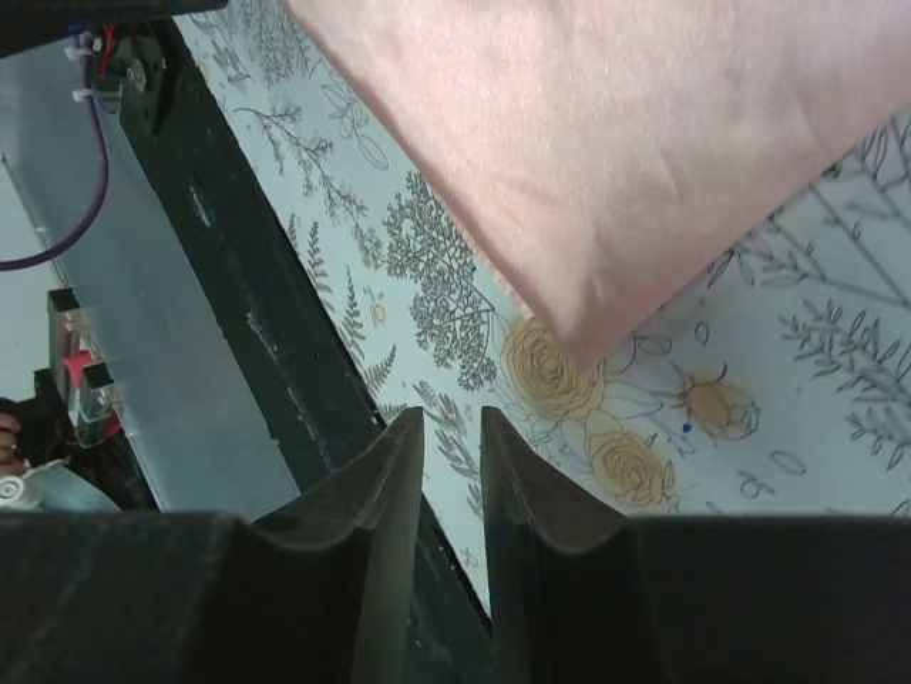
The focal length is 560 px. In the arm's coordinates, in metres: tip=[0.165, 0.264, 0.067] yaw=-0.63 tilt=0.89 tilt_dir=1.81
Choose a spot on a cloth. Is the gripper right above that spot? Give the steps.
Cloth: pixel (602, 141)
Where the gripper would land: (564, 365)
Error right in the picture ≈ 0.010 m
Error up in the picture ≈ 0.070 m
Picture right, in the arm's axes = (cos(yaw), sin(yaw)) = (cos(-0.63), sin(-0.63)) = (0.808, -0.589)
Picture up, in the arm's axes = (-sin(yaw), cos(yaw)) = (0.589, 0.808)
Move = error right × picture right + error up × picture up = 0.010 × (0.808, -0.589) + 0.070 × (0.589, 0.808) = (0.049, 0.051) m
New position = tip + move = (0.165, 0.264) + (0.049, 0.051) = (0.214, 0.315) m
Distance to move = √(0.049² + 0.051²) = 0.071 m
Lined up (within 0.02 m)? 0.071 ≥ 0.02, so no
